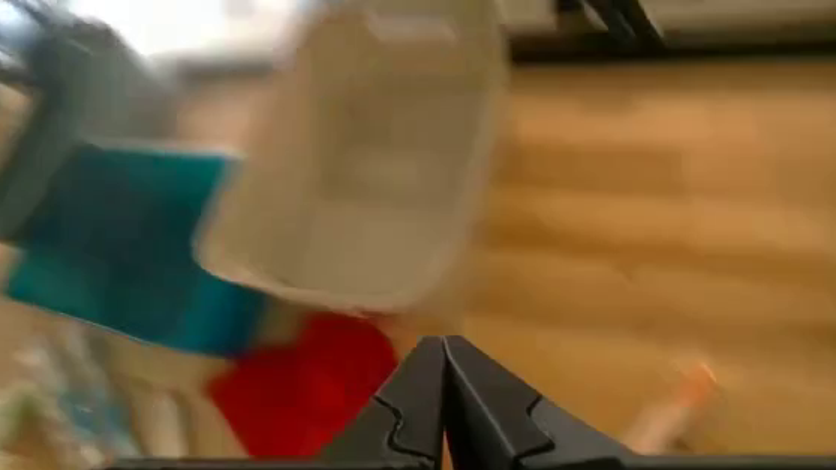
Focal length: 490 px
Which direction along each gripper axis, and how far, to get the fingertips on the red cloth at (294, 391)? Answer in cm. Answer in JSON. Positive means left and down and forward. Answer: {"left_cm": 7.6, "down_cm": 11.8, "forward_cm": 15.5}
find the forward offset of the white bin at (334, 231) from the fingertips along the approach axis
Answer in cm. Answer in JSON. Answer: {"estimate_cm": 23.1}
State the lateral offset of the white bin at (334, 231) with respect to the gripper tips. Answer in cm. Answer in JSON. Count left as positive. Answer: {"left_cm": 5.8}
